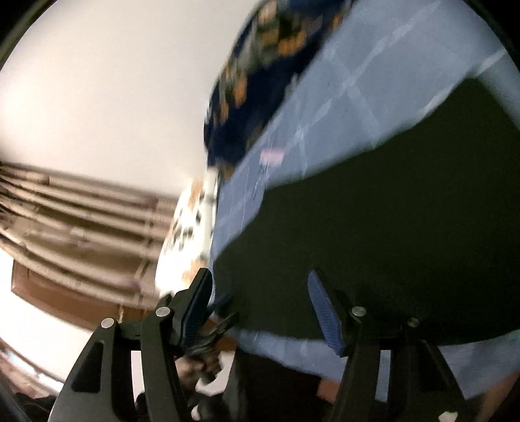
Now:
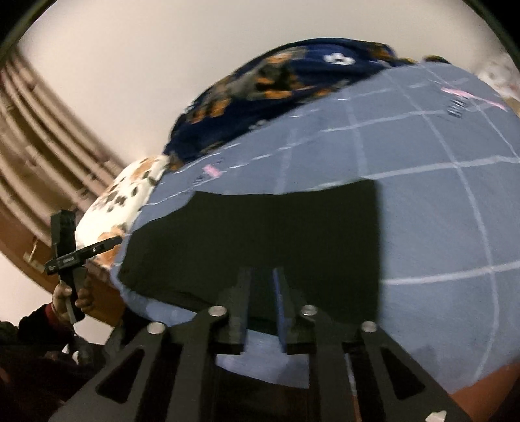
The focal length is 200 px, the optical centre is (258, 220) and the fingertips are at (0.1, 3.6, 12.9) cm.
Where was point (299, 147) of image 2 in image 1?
[362, 78]
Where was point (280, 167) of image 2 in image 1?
[356, 110]
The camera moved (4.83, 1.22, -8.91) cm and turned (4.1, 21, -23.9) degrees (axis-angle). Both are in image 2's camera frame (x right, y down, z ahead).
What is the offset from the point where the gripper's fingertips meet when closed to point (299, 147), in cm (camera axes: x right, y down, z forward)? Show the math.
In image 1: (362, 78)
Lens distortion: too large to triangulate
Estimated depth ≈ 32.3 cm
Right of the camera ≈ 7.0 cm
Down from the camera ≈ -12.5 cm
Offset = (right, down, depth) − fingertips = (7.0, -12.5, 32.3) − (0.1, 3.6, 12.9) = (6.9, -16.1, 19.4) cm
Would the fingertips close on that exact spot? no
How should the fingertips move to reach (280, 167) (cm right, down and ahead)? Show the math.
In image 1: (356, 110)
Lens distortion: too large to triangulate
Estimated depth ≈ 31.8 cm
Right of the camera ≈ 3.5 cm
Down from the camera ≈ -8.6 cm
Offset = (right, down, depth) − fingertips = (3.5, -8.6, 31.8) − (0.1, 3.6, 12.9) = (3.4, -12.2, 18.9) cm
Would the fingertips close on that exact spot? no
